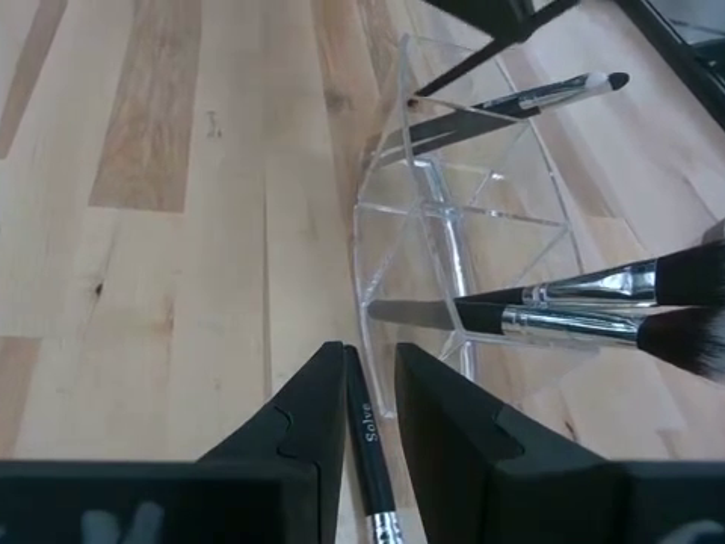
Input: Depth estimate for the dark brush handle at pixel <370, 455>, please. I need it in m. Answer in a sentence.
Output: The camera's distance to the dark brush handle at pixel <370, 455> comes out to 0.205 metres.
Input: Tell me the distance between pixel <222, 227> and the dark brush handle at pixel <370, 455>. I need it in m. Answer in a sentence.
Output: Measured in 3D, the distance from pixel <222, 227> to the dark brush handle at pixel <370, 455> is 0.134 metres.
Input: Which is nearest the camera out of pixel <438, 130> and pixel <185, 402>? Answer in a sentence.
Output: From the camera's viewpoint, the closer of pixel <438, 130> and pixel <185, 402> is pixel <185, 402>.
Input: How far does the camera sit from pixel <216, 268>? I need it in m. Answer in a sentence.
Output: From where the picture was taken, pixel <216, 268> is about 0.236 metres away.
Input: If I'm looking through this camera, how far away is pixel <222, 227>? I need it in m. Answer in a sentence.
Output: In camera coordinates, pixel <222, 227> has a depth of 0.251 metres.
